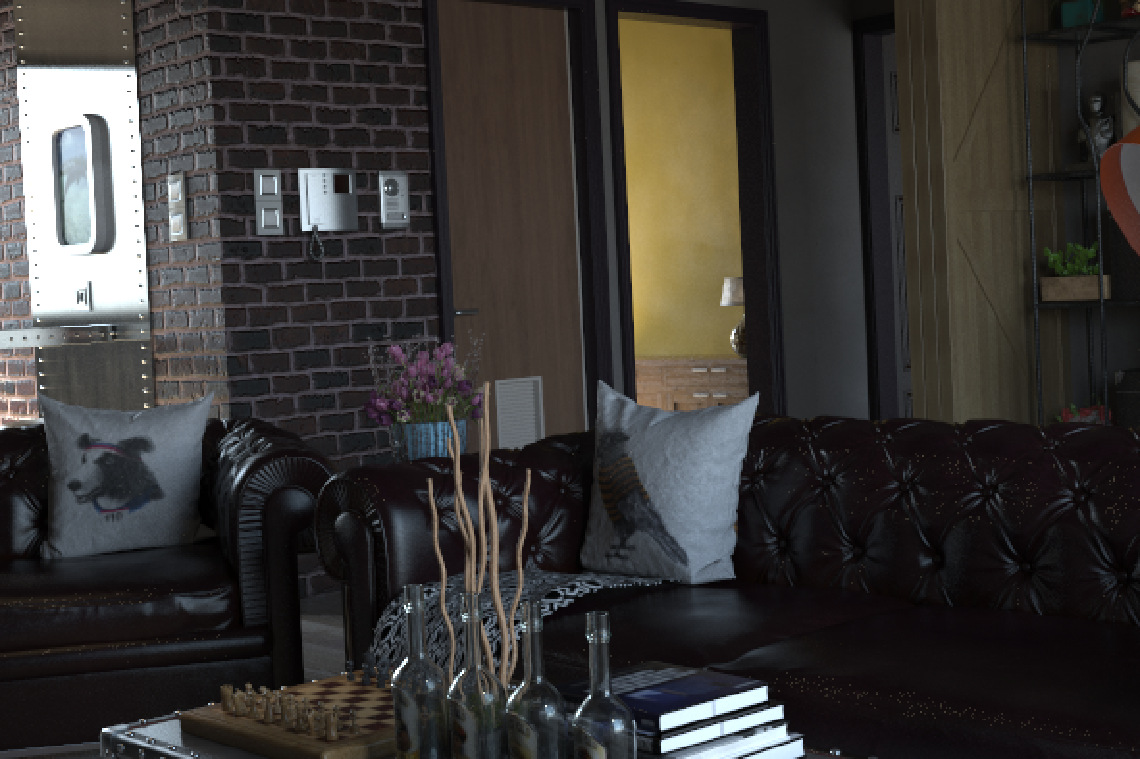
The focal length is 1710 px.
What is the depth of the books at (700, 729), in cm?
259.0
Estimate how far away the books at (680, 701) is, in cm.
258.9
